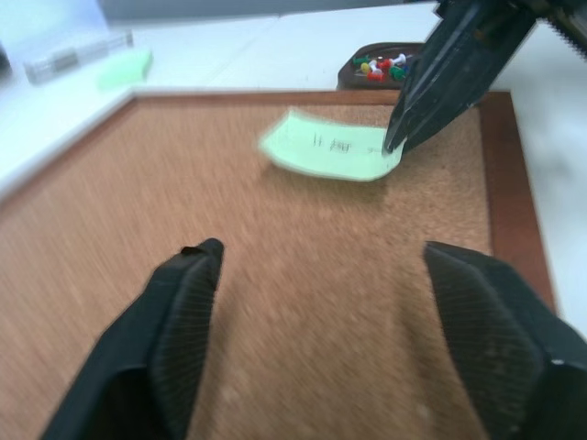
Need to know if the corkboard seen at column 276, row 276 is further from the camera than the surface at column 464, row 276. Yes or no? Yes.
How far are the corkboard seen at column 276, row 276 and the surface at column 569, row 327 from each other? 9.9 centimeters.
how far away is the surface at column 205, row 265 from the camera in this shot 9.5 centimeters.
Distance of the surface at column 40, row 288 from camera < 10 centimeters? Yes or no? No.
